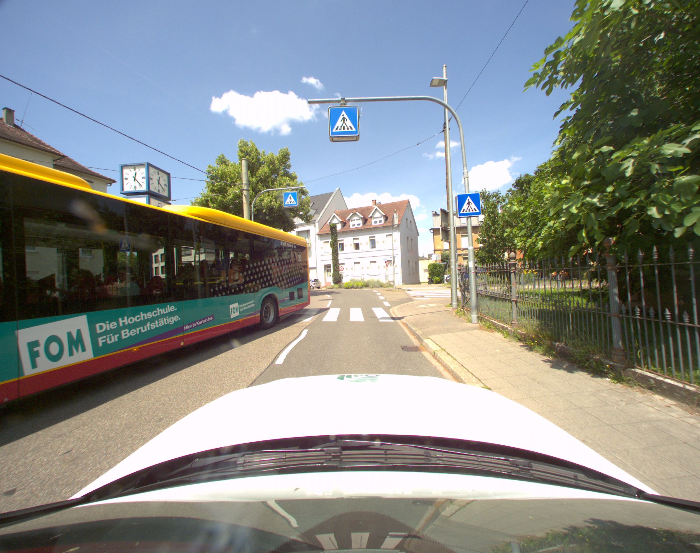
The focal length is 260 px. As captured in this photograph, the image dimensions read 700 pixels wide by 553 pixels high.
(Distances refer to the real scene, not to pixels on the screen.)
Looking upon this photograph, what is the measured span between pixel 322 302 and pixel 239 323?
8.67 m

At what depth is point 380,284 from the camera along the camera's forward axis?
30.2m

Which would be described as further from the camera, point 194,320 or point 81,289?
point 194,320

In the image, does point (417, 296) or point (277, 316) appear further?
point (417, 296)

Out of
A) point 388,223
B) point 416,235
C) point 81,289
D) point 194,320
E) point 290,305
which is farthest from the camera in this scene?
point 416,235

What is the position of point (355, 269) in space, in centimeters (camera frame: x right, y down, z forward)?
(13, -75, 3960)

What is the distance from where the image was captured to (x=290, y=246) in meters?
9.46

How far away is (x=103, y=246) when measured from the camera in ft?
17.0

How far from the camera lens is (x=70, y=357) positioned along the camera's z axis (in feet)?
10.8

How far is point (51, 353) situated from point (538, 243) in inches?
269

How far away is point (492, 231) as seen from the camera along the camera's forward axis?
9527mm

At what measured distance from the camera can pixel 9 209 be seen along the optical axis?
2890 millimetres

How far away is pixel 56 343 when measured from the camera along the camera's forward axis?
10.4 feet

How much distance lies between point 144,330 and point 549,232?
655cm

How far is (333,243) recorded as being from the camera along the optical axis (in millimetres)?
35024

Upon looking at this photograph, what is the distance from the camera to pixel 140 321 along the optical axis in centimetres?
416

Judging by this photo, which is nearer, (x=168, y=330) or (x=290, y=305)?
(x=168, y=330)

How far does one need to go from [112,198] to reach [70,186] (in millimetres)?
470

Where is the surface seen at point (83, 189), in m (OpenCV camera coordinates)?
(-3.66, -1.13, 3.53)

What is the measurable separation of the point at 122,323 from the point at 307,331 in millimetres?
4018

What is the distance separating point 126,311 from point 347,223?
126 ft

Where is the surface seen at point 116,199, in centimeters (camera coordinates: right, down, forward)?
(-357, -112, 392)

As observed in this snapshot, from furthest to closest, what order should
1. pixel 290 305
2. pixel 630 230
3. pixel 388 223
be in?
pixel 388 223
pixel 290 305
pixel 630 230
